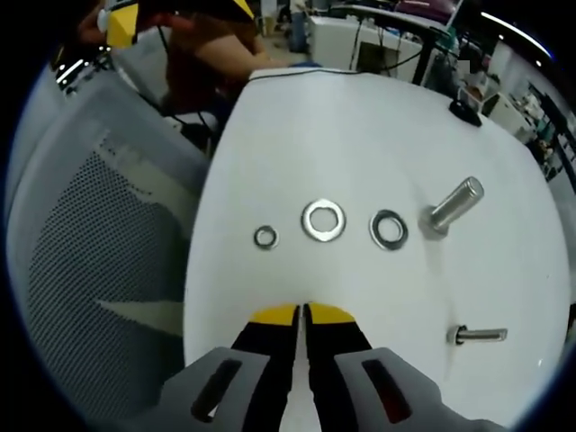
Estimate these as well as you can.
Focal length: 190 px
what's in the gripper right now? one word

nothing

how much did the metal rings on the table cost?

can't tell from the photo

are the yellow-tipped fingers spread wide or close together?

The yellow-tipped fingers are close together.

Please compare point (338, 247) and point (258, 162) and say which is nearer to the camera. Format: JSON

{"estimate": "point (338, 247)"}

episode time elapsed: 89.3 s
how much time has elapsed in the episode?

89.3 s have elapsed.

